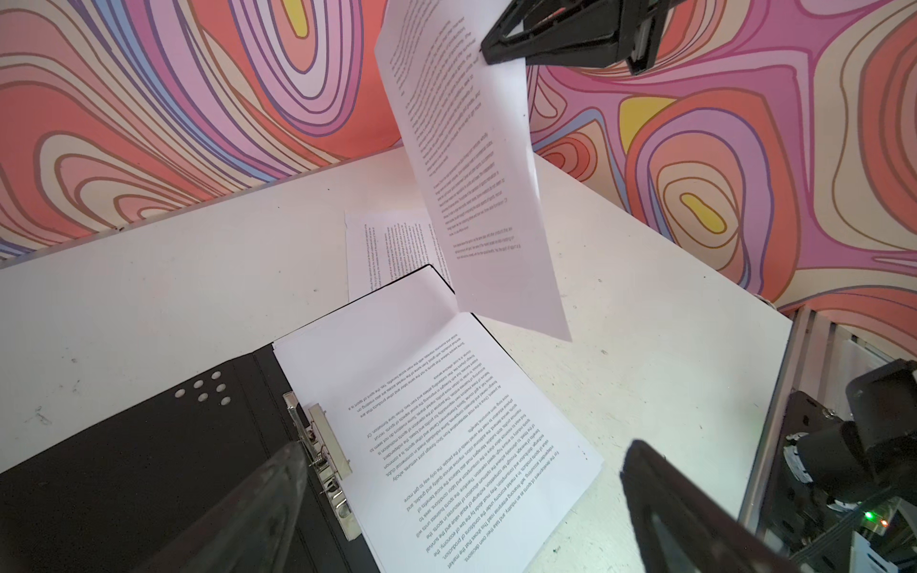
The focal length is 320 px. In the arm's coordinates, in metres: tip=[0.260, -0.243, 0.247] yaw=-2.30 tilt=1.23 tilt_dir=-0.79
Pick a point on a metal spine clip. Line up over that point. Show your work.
Metal spine clip: pixel (329, 460)
Where the gripper would land: (412, 559)
Error right in the image ≈ -0.081 m
Error up in the image ≈ 0.063 m
Image right, in the arm's axes = (cos(yaw), sin(yaw)) = (cos(-2.30), sin(-2.30)) = (-0.666, -0.746)
Image up, in the arm's axes = (-sin(yaw), cos(yaw)) = (0.746, -0.666)
Move = error right × image right + error up × image up = -0.081 × (-0.666, -0.746) + 0.063 × (0.746, -0.666) = (0.101, 0.018) m
Goal = tip + move = (0.260, -0.243) + (0.101, 0.018) = (0.361, -0.225) m
Distance to move = √(0.101² + 0.018²) = 0.103 m
Lined up before moving (within 0.02 m)? 0.103 ≥ 0.02, so no
